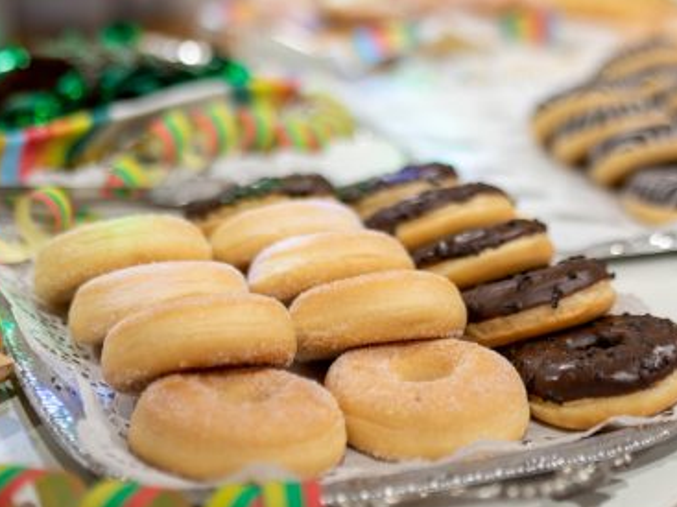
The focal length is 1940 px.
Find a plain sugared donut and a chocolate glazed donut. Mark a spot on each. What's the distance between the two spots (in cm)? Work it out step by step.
Plain sugared donut: pixel (237, 424), depth ≈ 76.4 cm
Chocolate glazed donut: pixel (602, 358), depth ≈ 84.2 cm
Difference in the image plane ≈ 15.2 cm
Depth difference = 84.2 - 76.4 = 7.8 cm
Straight-line distance = √(difference in the image plane² + depth difference²) = √(15.2² + 7.8²) = 17.1 cm
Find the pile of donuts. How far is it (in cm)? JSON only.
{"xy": [347, 325], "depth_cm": 84.4}
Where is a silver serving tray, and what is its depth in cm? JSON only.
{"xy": [358, 491], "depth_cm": 76.5}
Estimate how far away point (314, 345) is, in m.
0.846
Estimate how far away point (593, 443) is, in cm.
81.0
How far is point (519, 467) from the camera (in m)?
0.789
